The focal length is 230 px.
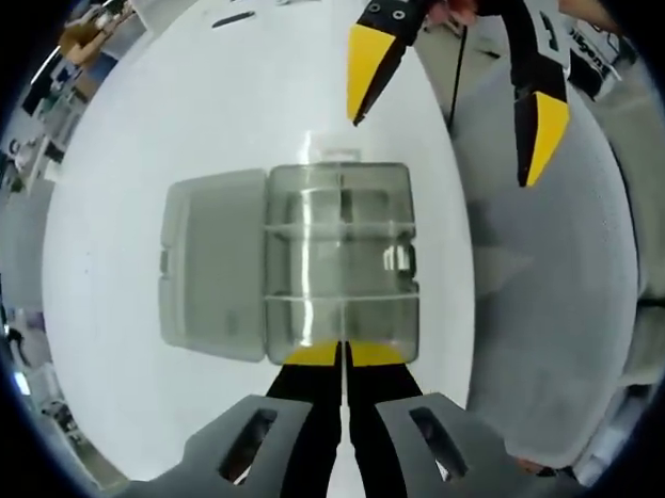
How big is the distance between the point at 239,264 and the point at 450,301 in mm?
205

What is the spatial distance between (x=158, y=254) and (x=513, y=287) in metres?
0.418

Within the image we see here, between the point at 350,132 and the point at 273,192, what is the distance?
12.0cm

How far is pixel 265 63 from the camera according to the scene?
26.1 cm

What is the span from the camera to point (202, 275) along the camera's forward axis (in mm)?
196

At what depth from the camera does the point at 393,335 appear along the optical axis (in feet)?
0.653

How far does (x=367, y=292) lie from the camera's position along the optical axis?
0.675 ft

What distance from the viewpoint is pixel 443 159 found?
0.737 feet

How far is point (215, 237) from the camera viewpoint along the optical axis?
20.0 centimetres

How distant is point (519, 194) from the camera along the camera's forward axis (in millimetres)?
178

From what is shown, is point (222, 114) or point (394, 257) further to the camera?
point (222, 114)

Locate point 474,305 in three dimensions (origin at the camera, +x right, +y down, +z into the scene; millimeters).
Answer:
(149, 61, 200)

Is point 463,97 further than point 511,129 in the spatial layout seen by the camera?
Yes

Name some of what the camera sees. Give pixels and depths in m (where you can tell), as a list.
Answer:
- white table (201, 113): 0.251 m
- clear plastic compartment box (343, 262)

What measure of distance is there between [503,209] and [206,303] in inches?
12.78

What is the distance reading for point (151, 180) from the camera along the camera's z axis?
0.239 metres

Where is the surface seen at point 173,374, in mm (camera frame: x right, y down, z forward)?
(-202, 160, 200)
